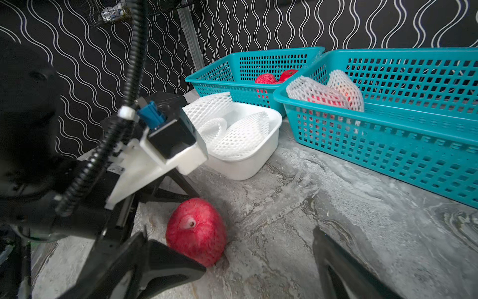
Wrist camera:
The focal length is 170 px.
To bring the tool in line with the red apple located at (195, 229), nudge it left.
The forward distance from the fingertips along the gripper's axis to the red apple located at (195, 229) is 2.8 inches.
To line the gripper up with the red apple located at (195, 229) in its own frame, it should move 1.7 inches to the left and 3.1 inches down.
